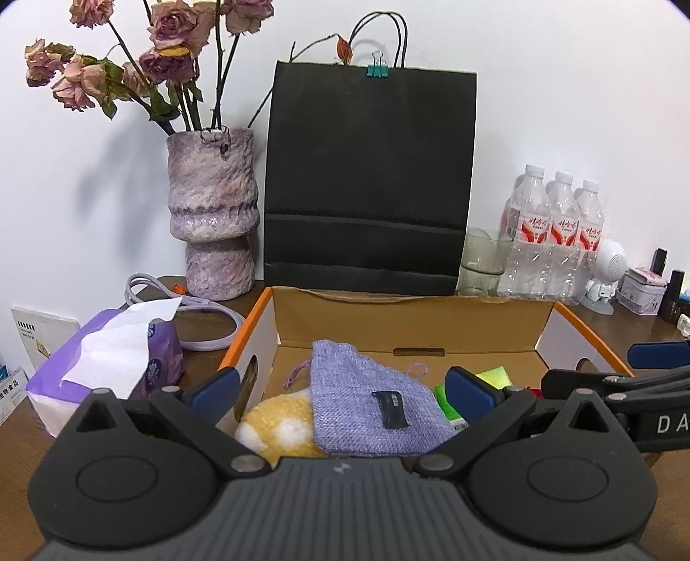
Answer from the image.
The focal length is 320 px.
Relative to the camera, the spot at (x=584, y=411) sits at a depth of 7.3 centimetres.
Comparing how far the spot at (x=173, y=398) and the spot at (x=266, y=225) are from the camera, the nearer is the spot at (x=173, y=398).
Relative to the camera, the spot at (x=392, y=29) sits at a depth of 37.4 centimetres.
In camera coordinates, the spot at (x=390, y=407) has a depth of 19.1 centimetres.
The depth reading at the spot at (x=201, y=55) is 39.3 centimetres.
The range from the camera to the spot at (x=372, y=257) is 41.0 centimetres.
